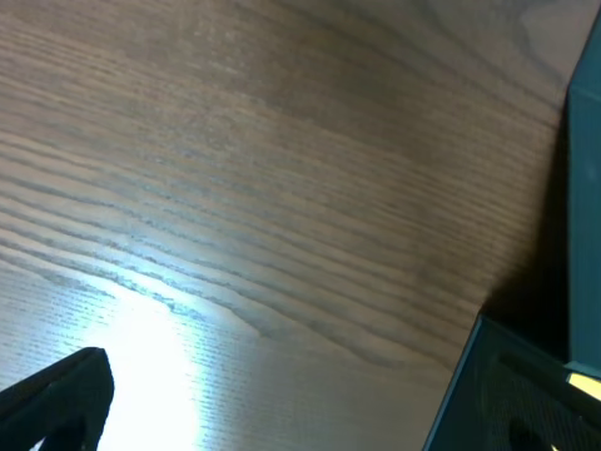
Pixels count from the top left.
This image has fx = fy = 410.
the spot at pixel column 185, row 278 z distance from camera: 25.9 cm
the spot at pixel column 313, row 320 distance from viewpoint: 27.5 cm
sensor-to-spot at pixel column 276, row 372 distance: 27.7 cm
depth at the spot at pixel column 145, row 50: 23.6 cm
the spot at pixel column 18, row 145 range from camera: 23.4 cm
